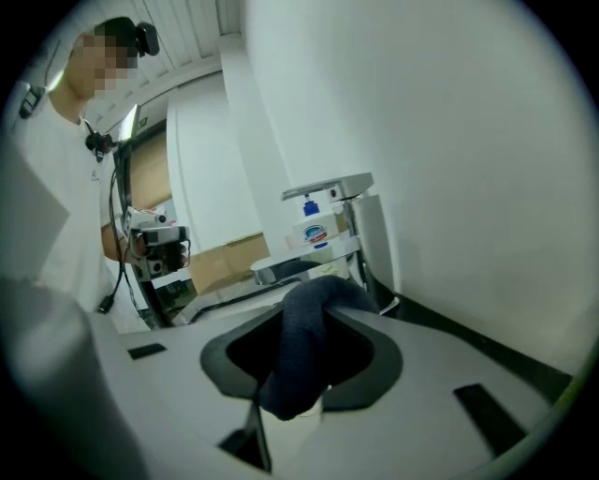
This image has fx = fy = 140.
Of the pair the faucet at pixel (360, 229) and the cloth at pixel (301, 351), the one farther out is the faucet.
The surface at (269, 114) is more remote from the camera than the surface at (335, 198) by 19.2 inches.
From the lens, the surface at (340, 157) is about 10.1 inches away.
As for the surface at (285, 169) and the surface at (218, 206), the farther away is the surface at (218, 206).
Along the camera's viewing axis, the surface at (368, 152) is 7.3 inches out.
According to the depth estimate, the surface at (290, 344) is 3.2 inches from the camera.
